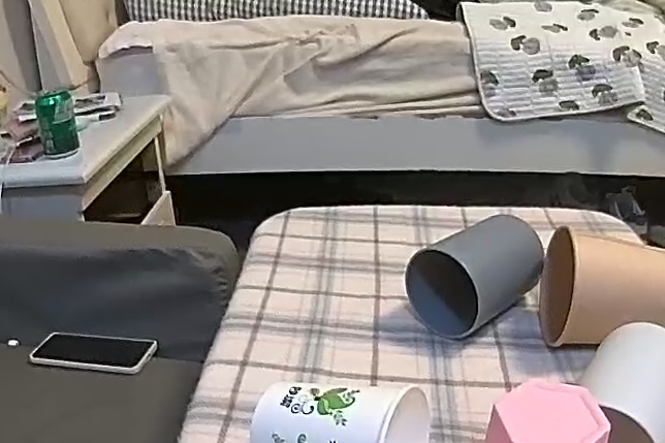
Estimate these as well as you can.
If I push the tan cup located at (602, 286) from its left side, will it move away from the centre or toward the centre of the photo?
away from the centre
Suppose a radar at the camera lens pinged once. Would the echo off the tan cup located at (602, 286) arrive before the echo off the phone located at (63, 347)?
yes
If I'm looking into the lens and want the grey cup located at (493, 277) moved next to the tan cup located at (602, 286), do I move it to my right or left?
left
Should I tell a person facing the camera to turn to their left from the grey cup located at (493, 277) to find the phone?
no
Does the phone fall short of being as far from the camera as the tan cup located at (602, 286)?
no
